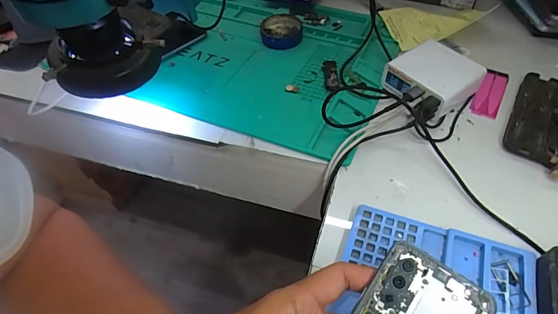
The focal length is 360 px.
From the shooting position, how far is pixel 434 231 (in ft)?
1.05

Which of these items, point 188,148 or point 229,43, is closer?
point 188,148

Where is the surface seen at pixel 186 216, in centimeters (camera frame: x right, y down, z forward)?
(-30.7, 19.6, 123.2)

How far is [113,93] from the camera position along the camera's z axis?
347 mm

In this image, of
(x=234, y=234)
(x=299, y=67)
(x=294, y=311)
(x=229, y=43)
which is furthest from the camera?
(x=234, y=234)

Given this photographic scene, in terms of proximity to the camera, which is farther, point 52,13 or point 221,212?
point 221,212

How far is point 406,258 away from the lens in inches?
9.81

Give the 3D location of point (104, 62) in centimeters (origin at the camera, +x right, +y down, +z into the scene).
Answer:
(-15.9, -8.6, 33.7)

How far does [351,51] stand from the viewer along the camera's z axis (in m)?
0.52

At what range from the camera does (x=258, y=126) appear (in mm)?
425

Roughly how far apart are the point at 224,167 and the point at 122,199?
97.1cm

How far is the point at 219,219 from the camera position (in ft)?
3.94

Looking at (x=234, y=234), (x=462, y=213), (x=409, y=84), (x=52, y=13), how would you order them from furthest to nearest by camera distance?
1. (x=234, y=234)
2. (x=409, y=84)
3. (x=462, y=213)
4. (x=52, y=13)

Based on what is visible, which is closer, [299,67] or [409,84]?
[409,84]

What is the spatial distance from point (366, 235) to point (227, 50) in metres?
0.35

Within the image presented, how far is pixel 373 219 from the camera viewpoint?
1.081 ft

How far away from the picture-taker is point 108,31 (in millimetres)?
334

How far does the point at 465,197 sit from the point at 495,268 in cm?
7.8

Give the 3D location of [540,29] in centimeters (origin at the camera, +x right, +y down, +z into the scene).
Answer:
(39.3, -19.1, 51.9)

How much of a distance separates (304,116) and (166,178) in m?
0.22

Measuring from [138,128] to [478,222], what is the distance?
0.39 metres

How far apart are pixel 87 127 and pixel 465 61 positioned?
1.628 ft

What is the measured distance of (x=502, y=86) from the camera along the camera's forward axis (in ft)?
1.52
